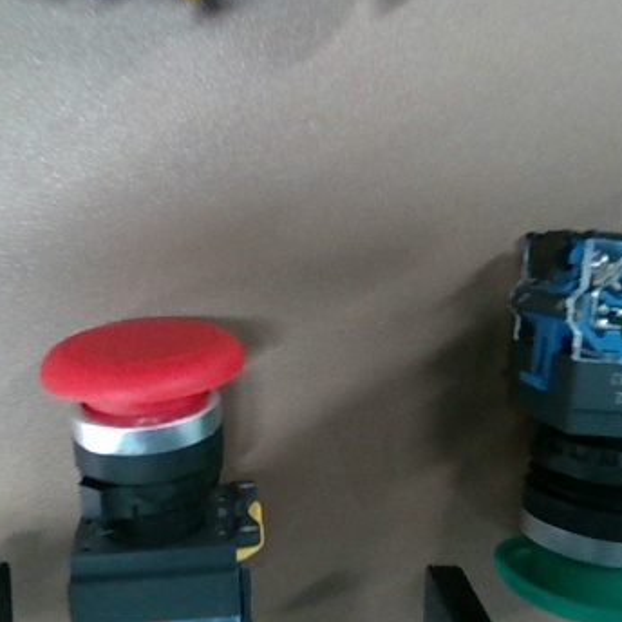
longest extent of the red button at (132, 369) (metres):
0.038
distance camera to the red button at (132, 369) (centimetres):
12.8
